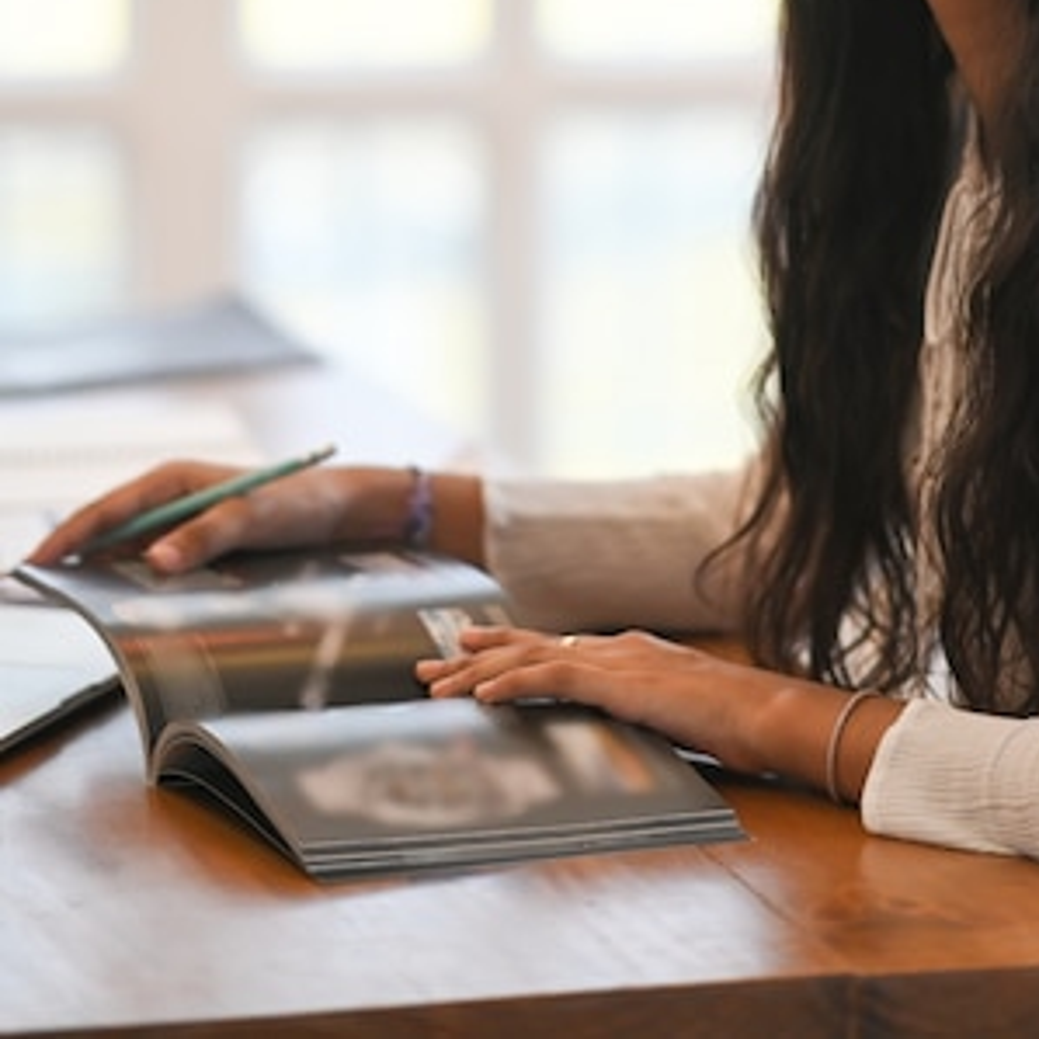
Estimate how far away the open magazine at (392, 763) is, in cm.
252.0
